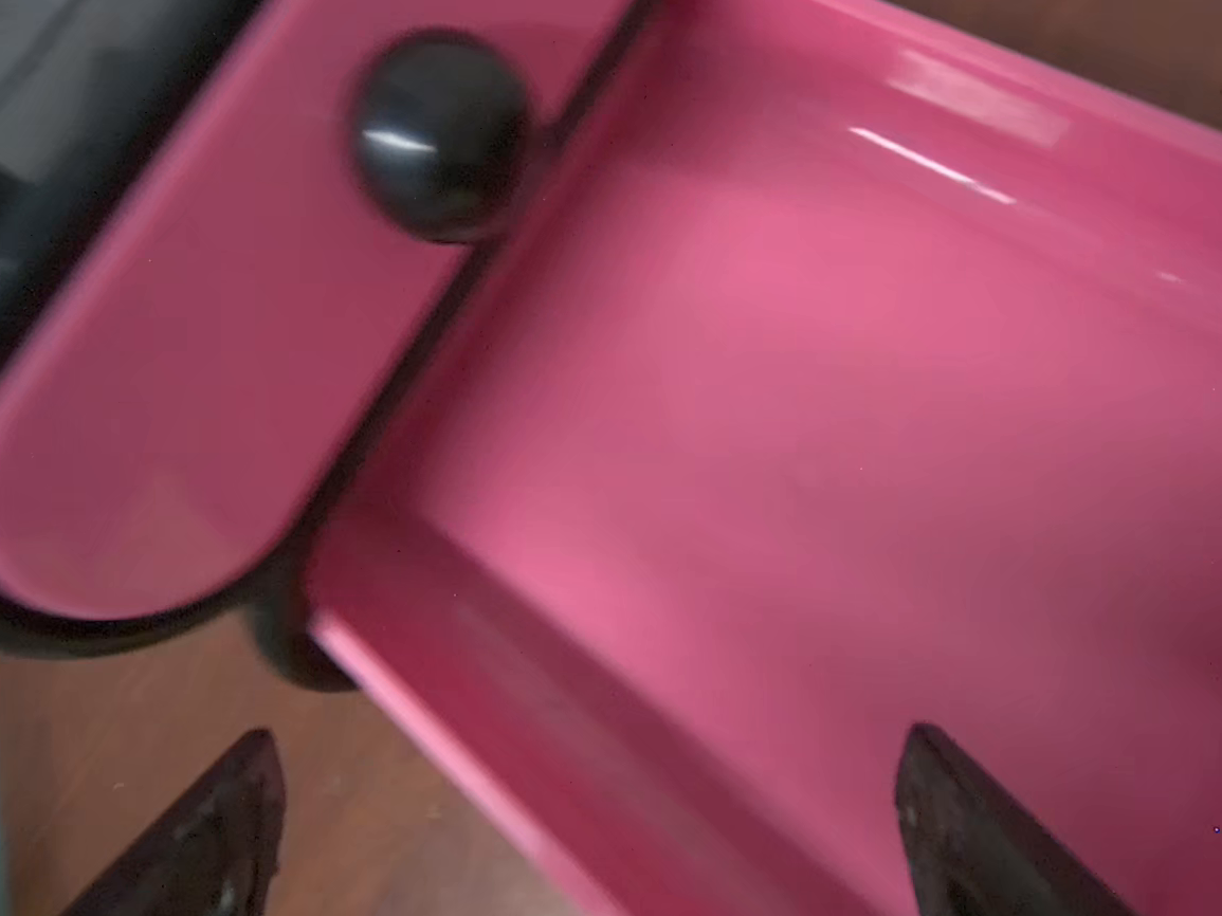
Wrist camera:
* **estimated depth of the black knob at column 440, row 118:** 4 in
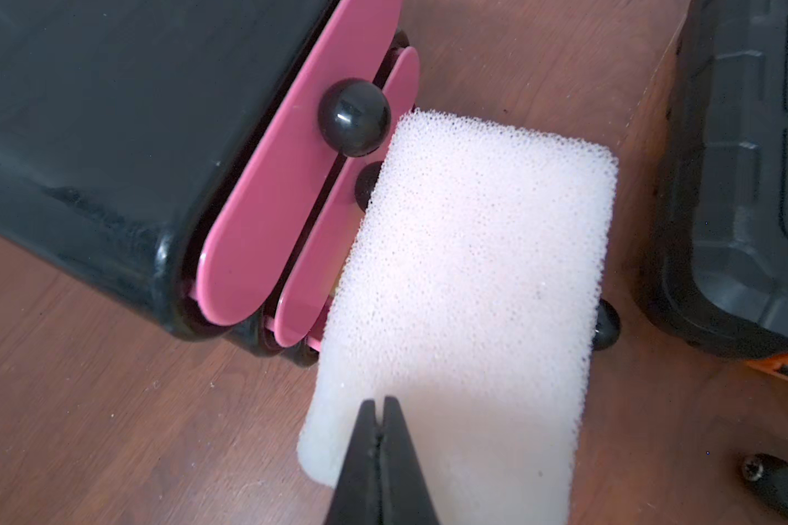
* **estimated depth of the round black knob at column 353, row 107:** 6 in
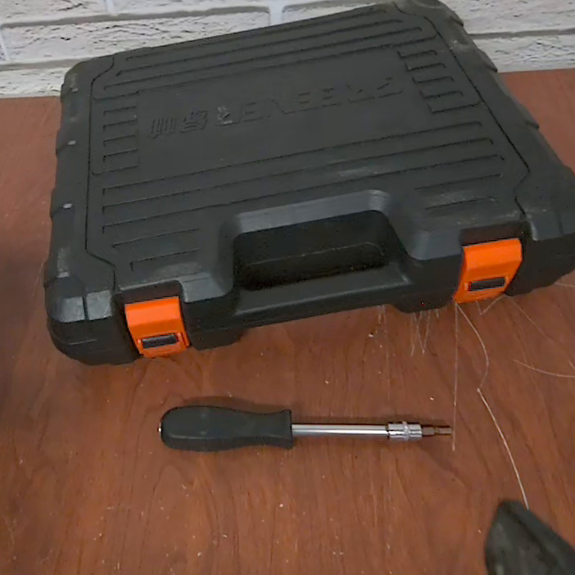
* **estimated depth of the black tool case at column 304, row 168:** 16 in
